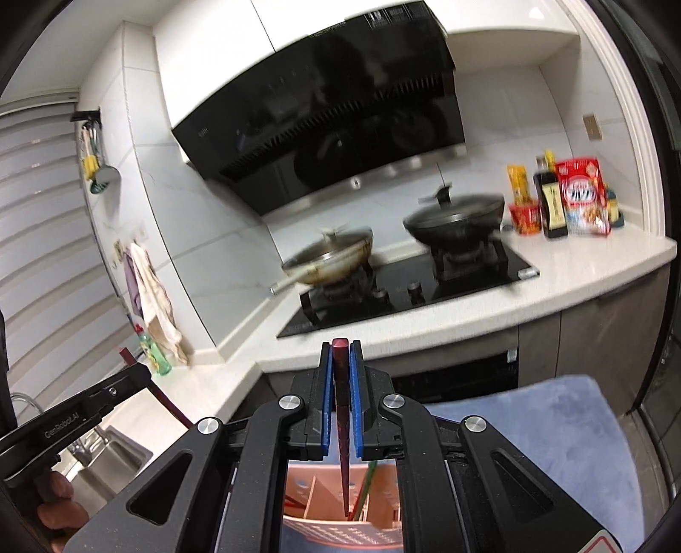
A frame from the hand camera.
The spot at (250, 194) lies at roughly 98.7 centimeters from the camera.
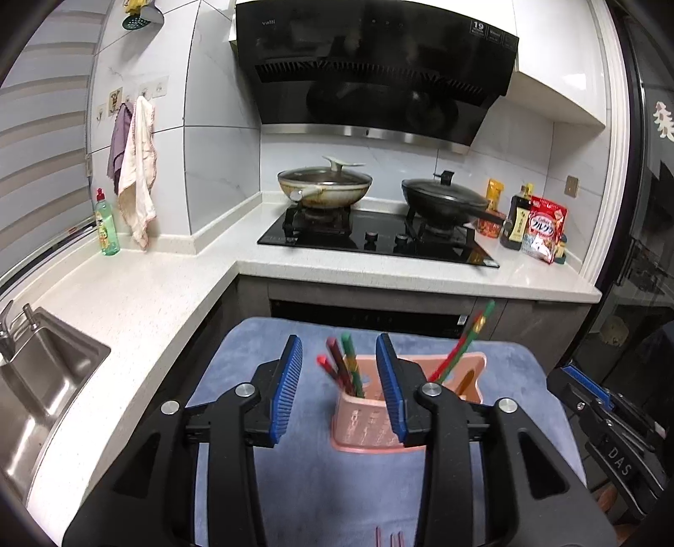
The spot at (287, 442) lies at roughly 30.3 centimeters from the camera.
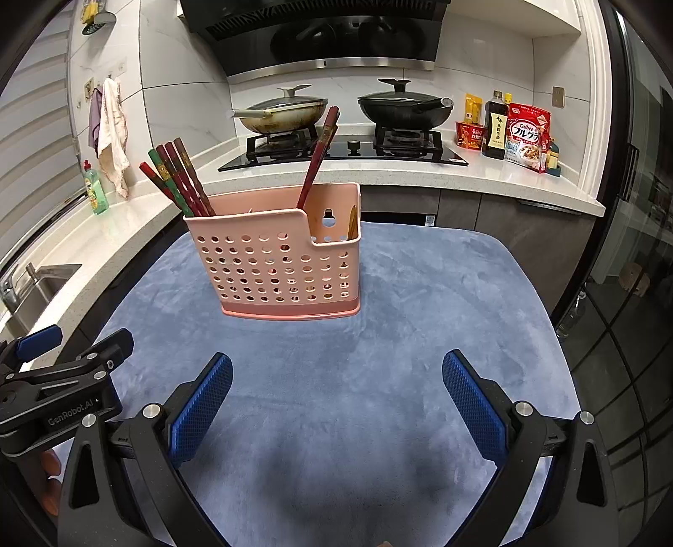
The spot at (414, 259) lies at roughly 40.1 centimeters from the camera.
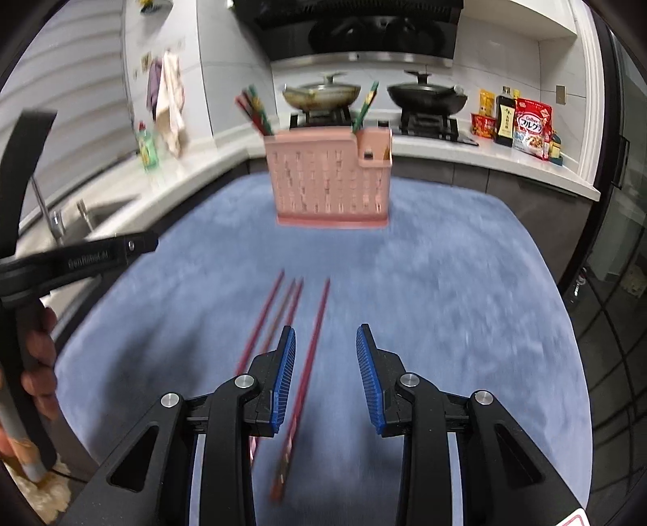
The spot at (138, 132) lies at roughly 74.0 centimeters from the camera.
